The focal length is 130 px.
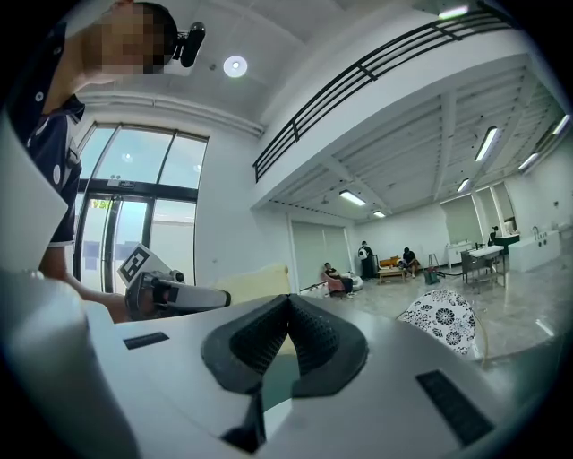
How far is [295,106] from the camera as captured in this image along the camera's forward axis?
2349mm

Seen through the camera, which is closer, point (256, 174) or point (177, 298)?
point (177, 298)

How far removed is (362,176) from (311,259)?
264.0 centimetres

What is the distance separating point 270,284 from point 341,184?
123.25 inches

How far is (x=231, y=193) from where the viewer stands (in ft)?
9.480

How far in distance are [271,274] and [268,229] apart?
3.135 metres

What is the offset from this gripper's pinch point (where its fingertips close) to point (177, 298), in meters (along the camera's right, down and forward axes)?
(-0.130, 0.032, 0.023)

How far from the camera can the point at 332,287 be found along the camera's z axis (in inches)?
145.46

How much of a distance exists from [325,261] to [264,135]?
4.275 m

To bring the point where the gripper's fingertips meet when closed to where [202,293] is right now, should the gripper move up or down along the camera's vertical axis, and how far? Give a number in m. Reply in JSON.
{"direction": "down", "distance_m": 0.025}

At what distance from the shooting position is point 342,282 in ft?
11.662

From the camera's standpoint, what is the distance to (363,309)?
2478 millimetres

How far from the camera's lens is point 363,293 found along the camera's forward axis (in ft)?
11.200

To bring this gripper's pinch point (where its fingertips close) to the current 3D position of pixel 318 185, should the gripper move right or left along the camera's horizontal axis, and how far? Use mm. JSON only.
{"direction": "right", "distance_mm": 661}

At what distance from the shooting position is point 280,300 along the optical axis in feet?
0.312

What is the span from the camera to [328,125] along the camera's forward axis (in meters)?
1.487

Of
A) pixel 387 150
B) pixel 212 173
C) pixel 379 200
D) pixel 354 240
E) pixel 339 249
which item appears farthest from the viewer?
pixel 354 240

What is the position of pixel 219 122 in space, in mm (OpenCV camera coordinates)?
(-1852, -2890, 2873)

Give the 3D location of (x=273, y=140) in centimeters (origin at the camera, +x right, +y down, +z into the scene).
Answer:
(-32.3, -194.4, 264.5)

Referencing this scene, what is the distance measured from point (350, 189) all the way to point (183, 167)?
4.050m

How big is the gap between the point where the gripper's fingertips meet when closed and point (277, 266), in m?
0.064

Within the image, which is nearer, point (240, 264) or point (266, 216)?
point (240, 264)

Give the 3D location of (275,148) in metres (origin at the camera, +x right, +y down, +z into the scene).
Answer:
(-0.276, -1.717, 2.622)

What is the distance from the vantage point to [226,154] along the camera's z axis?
299.3 centimetres

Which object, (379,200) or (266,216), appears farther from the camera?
(379,200)

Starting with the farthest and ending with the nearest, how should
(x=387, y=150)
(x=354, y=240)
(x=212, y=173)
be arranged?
(x=354, y=240) → (x=212, y=173) → (x=387, y=150)

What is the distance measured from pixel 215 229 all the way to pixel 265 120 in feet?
10.721
